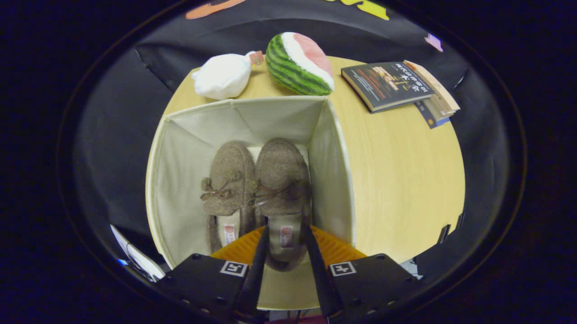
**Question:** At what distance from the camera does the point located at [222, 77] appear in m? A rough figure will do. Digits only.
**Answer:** 0.23

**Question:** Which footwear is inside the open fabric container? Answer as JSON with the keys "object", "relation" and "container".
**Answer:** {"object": "brown slippers", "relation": "in", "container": "cream fabric bin"}

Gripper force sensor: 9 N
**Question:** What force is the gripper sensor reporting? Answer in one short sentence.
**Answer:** The gripper force sensor reports 9 N.

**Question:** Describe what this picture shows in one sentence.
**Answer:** A robot gripper reaches toward a pair of brown slippers in a cream fabric bin on a light wooden table, with a watermelon-like object, a white item and some books nearby.

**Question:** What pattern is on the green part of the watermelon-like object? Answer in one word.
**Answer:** Stripes

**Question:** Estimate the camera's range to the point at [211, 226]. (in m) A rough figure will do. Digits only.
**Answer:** 0.19

